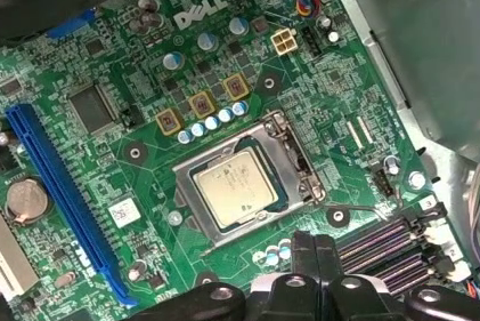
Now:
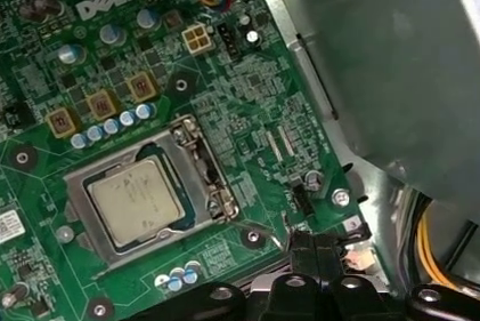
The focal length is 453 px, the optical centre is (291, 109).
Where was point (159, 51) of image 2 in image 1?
[248, 54]
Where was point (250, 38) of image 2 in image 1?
[331, 38]
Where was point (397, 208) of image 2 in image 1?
[469, 187]
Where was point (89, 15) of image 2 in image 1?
[185, 25]
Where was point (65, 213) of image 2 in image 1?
[174, 199]
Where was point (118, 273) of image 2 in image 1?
[221, 251]
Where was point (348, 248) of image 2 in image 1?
[426, 225]
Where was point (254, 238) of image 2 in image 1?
[339, 217]
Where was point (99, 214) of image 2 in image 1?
[204, 200]
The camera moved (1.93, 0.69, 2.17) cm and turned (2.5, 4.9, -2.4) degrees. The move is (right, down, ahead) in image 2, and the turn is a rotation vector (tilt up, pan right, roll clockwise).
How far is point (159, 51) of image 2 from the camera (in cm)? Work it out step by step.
In image 1: (248, 54)
Lens distortion: small
Corrected for the turn = (248, 54) rotated by (-2.5, -4.9, 2.4) degrees = (211, 71)
Parallax in x = 211 - 159 = 52 px
Pixels from centre = 211 - 291 = -80 px
Depth = (focal length * move right - pixels from centre * move ahead) / parallax = (453 * 1.93 - (-80) * 2.17) / 52 = (874.29 - (-173.6)) / 52 = 1047.89 / 52 = 20.2 cm
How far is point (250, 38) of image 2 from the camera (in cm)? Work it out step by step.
In image 1: (331, 38)
Lens distortion: small
Corrected for the turn = (331, 38) rotated by (-2.5, -4.9, 2.4) degrees = (295, 59)
Parallax in x = 295 - 250 = 45 px
Pixels from centre = 295 - 291 = 4 px
Depth = (focal length * move right - pixels from centre * move ahead) / parallax = (453 * 1.93 - 4 * 2.17) / 45 = (874.29 - 8.68) / 45 = 865.61 / 45 = 19.2 cm
